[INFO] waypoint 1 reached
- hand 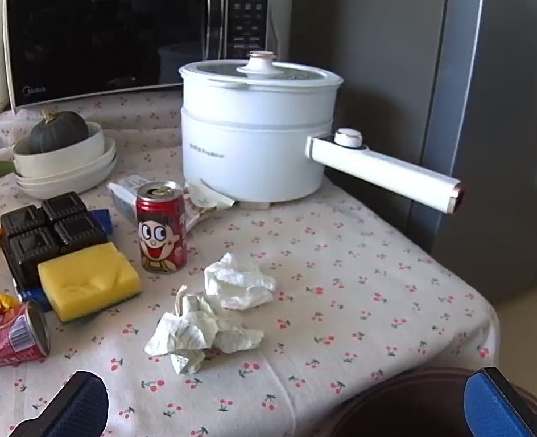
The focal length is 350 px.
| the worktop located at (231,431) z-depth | 26.6 centimetres. |
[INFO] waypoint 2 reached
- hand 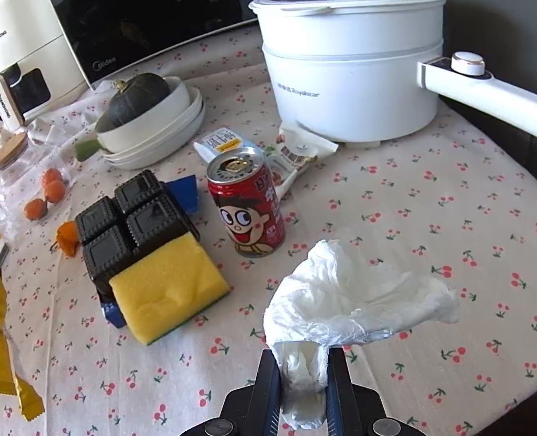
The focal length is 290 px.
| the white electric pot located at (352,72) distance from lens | 33.2 centimetres. |
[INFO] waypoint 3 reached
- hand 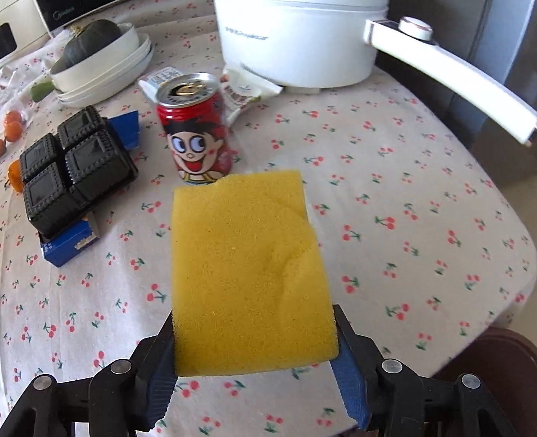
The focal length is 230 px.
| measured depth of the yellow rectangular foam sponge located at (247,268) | 10.5 centimetres. |
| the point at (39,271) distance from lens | 20.1 centimetres. |
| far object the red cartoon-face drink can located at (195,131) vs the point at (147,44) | The point at (147,44). |
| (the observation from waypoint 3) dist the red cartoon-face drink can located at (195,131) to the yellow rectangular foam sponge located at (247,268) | 12.3 centimetres. |
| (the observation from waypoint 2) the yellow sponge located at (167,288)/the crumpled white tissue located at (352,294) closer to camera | The crumpled white tissue. |
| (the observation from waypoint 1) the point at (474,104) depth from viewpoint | 53.4 centimetres. |
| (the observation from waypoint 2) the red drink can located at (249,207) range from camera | 27.4 centimetres. |
